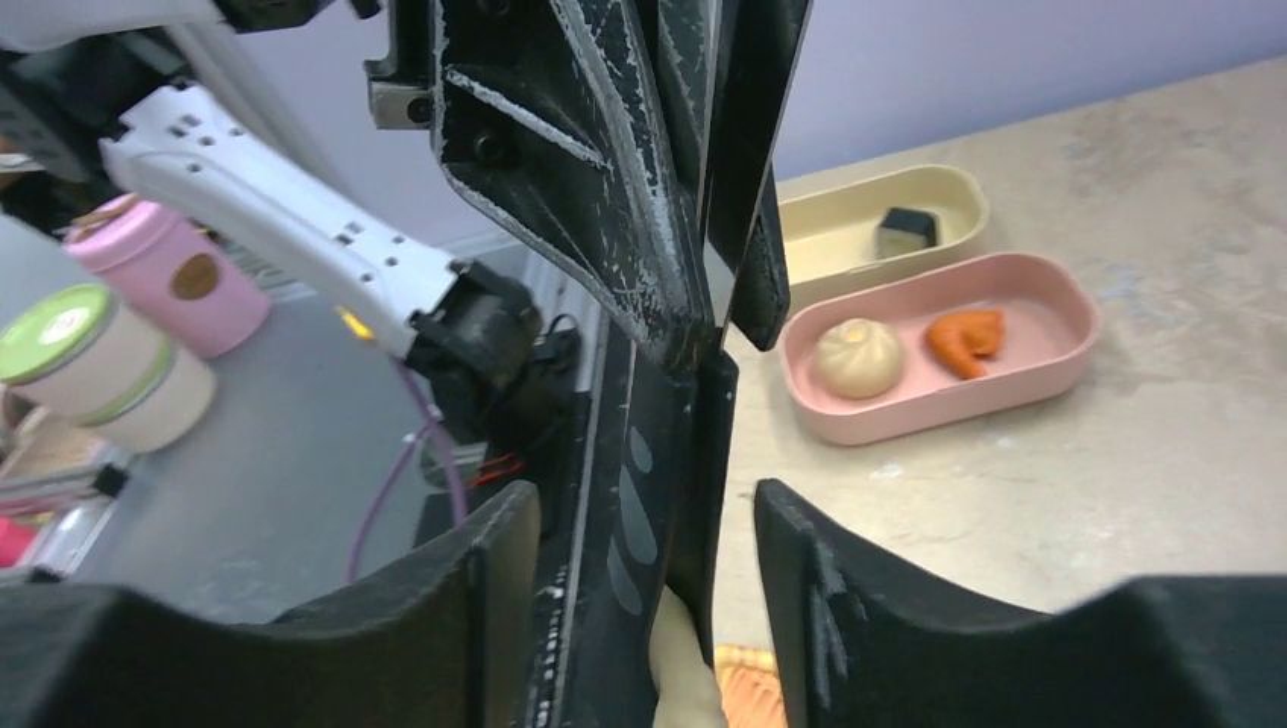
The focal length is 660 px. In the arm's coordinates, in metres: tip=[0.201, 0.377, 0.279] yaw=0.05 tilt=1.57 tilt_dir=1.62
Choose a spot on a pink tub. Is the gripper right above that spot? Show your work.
Pink tub: pixel (1020, 284)
Spot straight below the gripper: below the image
Gap right in the image ≈ 0.195 m
Gap up in the image ≈ 0.269 m
Image right, in the arm's axes = (cos(yaw), sin(yaw)) = (cos(0.05), sin(0.05)) = (0.999, 0.050)
Image up, in the arm's axes = (-sin(yaw), cos(yaw)) = (-0.050, 0.999)
Move = gap right × image right + gap up × image up = 0.195 × (0.999, 0.050) + 0.269 × (-0.050, 0.999) = (0.181, 0.278) m
New position = tip + move = (0.201, 0.377) + (0.181, 0.278) = (0.382, 0.655) m
Distance to move = √(0.181² + 0.278²) = 0.332 m
Lined up (within 0.02 m)? 0.332 ≥ 0.02, so no
